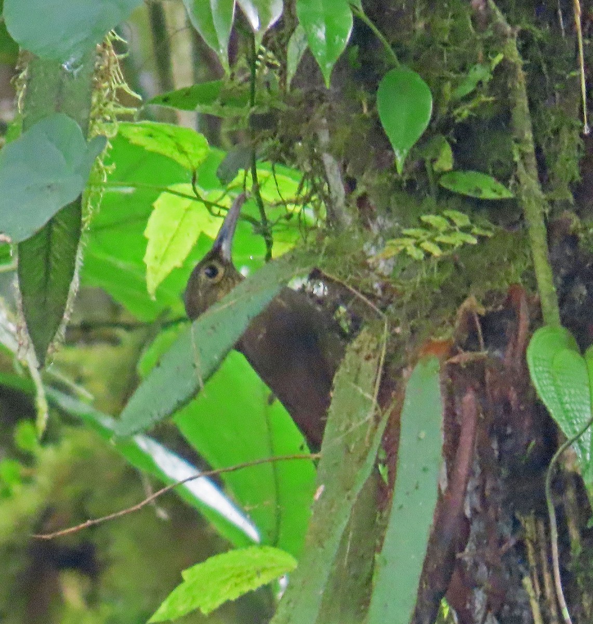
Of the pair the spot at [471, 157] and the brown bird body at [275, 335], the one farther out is the brown bird body at [275, 335].
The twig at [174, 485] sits 46.9cm from the camera.
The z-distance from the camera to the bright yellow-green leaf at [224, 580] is 52.9cm.
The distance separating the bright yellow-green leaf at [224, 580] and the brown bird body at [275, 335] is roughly 12.5cm.
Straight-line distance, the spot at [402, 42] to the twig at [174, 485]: 20.2cm.
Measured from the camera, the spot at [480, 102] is 47.4cm away.
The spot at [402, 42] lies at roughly 48.1cm from the camera.
